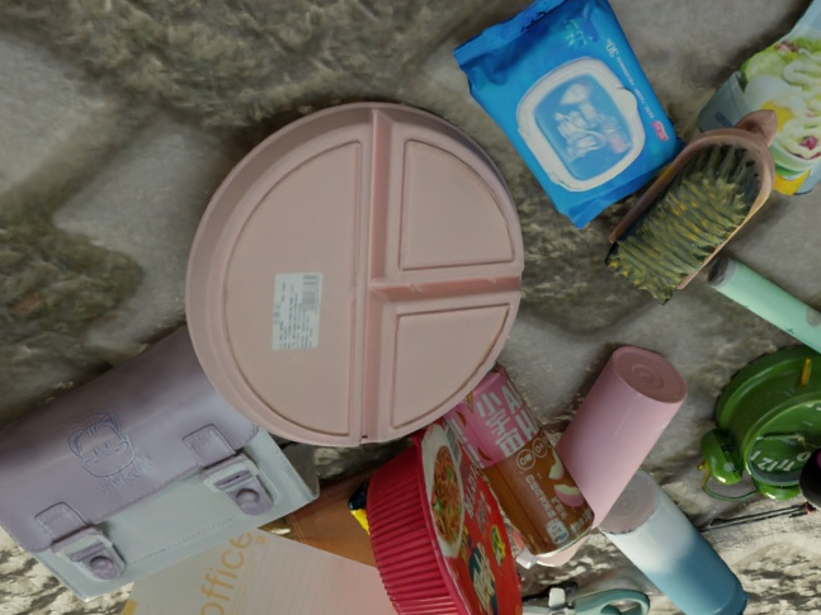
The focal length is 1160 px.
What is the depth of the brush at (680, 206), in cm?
74.1
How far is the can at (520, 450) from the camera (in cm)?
86.3
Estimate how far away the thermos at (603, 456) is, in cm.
92.5
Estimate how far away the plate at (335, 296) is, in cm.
73.6
